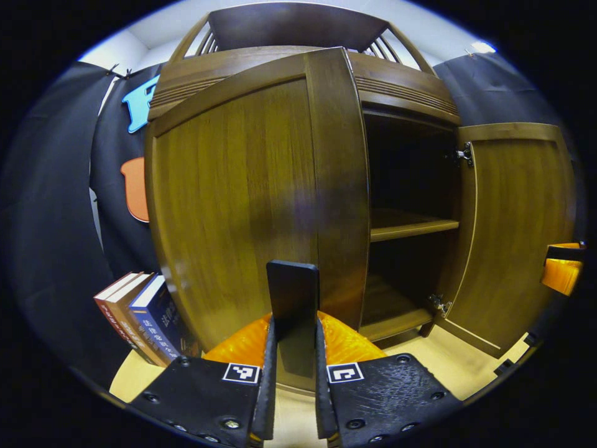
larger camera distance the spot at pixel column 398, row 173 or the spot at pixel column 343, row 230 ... the spot at pixel column 398, row 173
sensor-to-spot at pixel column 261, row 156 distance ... 14 centimetres
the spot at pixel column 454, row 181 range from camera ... 29 centimetres
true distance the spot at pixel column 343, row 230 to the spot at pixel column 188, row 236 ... 16 centimetres
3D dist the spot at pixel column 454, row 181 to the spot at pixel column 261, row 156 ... 37 centimetres
